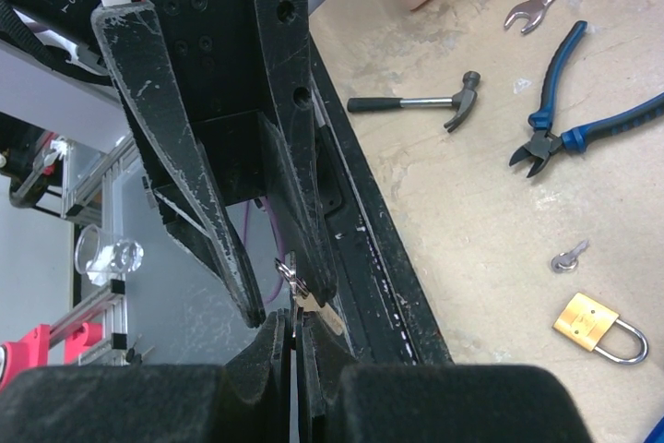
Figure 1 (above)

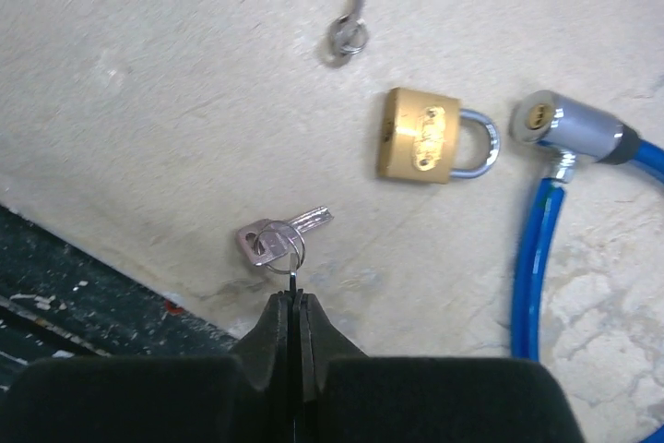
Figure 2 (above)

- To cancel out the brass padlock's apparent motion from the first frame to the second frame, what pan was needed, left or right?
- Left.
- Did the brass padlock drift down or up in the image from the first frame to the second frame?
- Up.
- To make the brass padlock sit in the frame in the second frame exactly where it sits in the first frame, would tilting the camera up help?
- Yes.
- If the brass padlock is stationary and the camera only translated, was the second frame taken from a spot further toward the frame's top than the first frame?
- No.
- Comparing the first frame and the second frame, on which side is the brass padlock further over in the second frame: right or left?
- Left.
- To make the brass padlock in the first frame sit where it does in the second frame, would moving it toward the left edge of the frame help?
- Yes.
